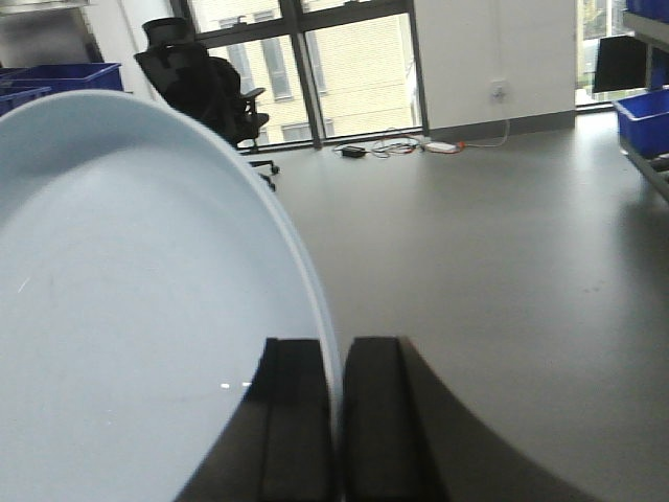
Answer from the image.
What's the as-the-crow-flies distance from the surface at (x=529, y=365) to the surface at (x=12, y=184)? (in cm) Tell me briefly. -> I'd say 159.6 cm.
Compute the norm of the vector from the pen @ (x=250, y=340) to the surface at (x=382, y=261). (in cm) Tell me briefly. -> No pen in view, so I can't say.
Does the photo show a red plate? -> no
Point to a plate, then give the depth in cm. -> (x=136, y=313), 15.7 cm
How far is the surface at (x=630, y=310) beyond the surface at (x=111, y=186) as seen from the camera? (in cm) Tell me briefly. -> Close to 152.2 cm.
